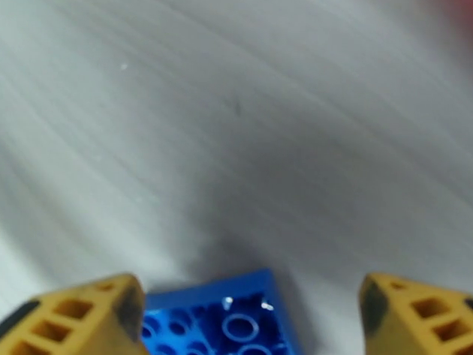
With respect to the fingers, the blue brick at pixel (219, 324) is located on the left.
